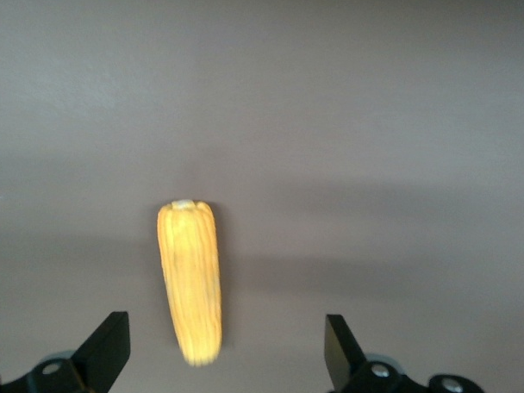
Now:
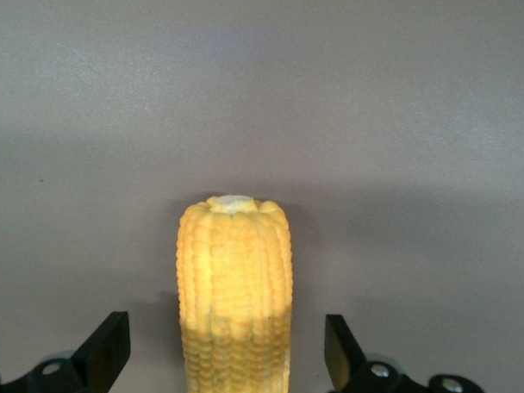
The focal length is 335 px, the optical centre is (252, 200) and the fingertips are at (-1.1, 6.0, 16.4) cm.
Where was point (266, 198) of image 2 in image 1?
[200, 199]
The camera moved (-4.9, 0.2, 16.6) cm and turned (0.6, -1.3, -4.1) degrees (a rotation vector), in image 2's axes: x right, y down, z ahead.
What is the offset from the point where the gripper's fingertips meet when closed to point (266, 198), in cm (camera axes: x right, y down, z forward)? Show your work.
Same point in image 1: (200, 199)
Lens distortion: small
With the camera's turn undone = (200, 199) rotated by (-0.6, 1.3, 4.1) degrees = (208, 199)
Disparity in x = 208 - 266 = -58 px
Pixels from centre = 208 - 252 = -44 px
Depth = (focal length × move right - pixels from centre × move ahead) / disparity = (335 × (-4.9) - (-44) × 16.6) / (-58) = (-1641.5 - (-730.4)) / (-58) = -911.1 / (-58) = 15.7 cm
Right of the camera = (x - centre x) × depth / focal length = (266 - 252) × 15.7 / 335 = 0.7 cm
Down from the camera = (y - centre y) × depth / focal length = (198 - 200) × 15.7 / 335 = -0.1 cm
Offset = (right, down, depth) - fingertips = (0.7, -0.1, 15.7) - (-1.1, 6.0, 16.4) = (1.8, -6.1, -0.7) cm
If I closed now, would that point be between the fingertips? no
